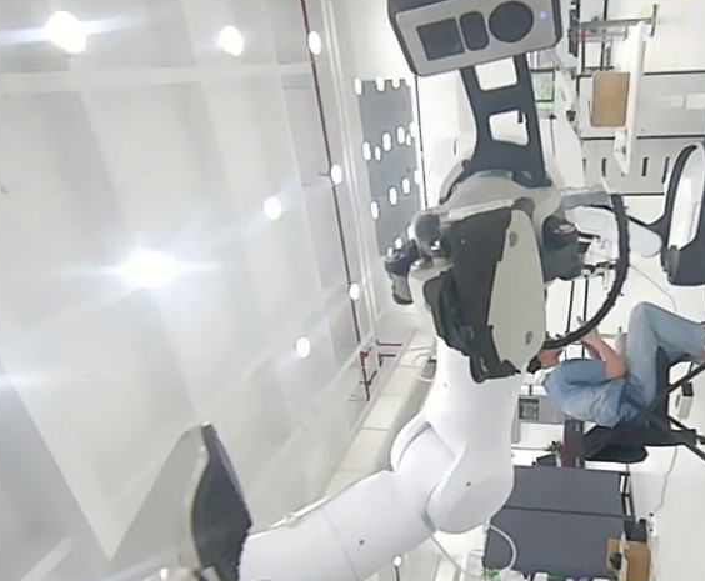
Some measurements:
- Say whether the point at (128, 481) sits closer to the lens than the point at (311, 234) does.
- yes
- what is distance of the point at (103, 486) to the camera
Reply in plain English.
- Around 448 cm.
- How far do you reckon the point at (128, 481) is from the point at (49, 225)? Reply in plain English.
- Around 191 cm, point to point.
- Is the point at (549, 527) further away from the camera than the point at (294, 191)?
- no
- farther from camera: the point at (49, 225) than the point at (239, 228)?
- no
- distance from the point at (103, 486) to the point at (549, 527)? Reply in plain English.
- Roughly 332 cm in a straight line.
